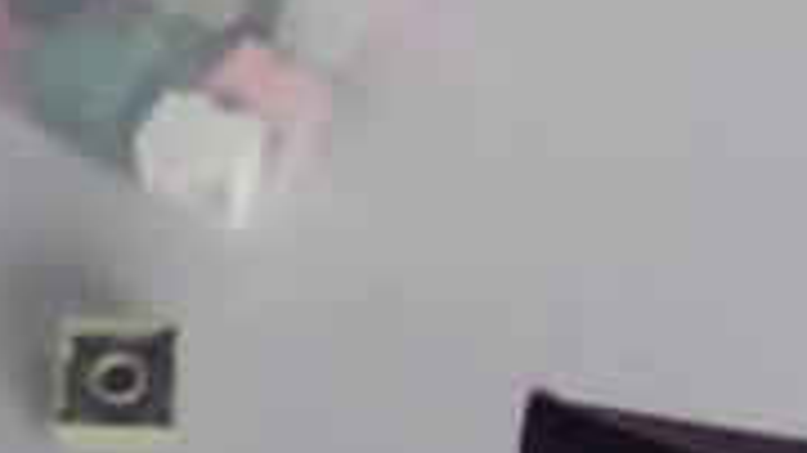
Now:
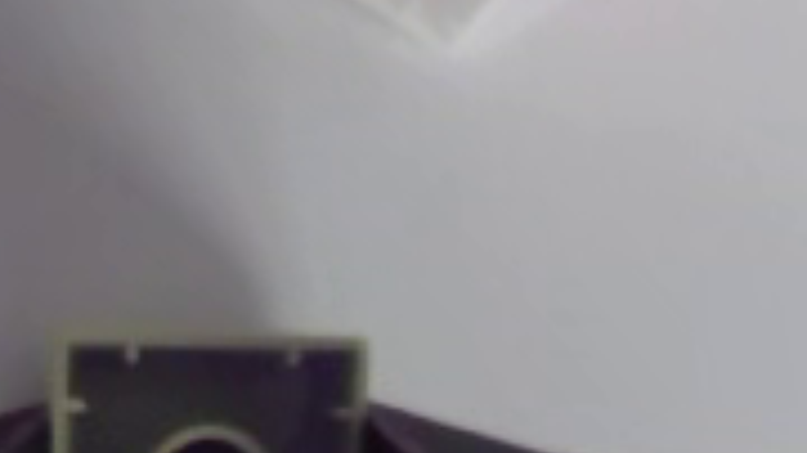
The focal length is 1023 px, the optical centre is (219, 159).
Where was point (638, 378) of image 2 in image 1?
[333, 365]
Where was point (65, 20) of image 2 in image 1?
[64, 229]
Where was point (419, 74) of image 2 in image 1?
[221, 242]
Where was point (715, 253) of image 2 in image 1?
[375, 310]
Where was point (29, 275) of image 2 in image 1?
[50, 329]
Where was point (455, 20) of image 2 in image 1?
[229, 215]
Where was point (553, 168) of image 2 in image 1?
[286, 277]
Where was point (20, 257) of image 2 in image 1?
[47, 322]
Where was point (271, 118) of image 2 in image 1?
[154, 264]
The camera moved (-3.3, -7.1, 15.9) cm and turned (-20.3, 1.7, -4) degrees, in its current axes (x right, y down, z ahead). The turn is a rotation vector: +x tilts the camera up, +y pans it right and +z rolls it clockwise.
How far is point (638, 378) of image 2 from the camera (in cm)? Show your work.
Same point in image 1: (333, 365)
Lens distortion: too large to triangulate
Estimated depth ≈ 12.6 cm
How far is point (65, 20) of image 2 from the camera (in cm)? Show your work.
Same point in image 1: (64, 229)
Lens distortion: small
Corrected for the turn = (64, 229) rotated by (20.3, -1.7, 4) degrees = (34, -155)
Parallax in y = -155 - 20 = -175 px
Pixels from centre = -155 - 159 = -314 px
Depth = (focal length × move down - pixels from centre × move ahead) / parallax = (1023 × (-7.1) - (-314) × 15.9) / (-175) = (-7263.3 - (-4992.6)) / (-175) = -2270.7 / (-175) = 13.0 cm
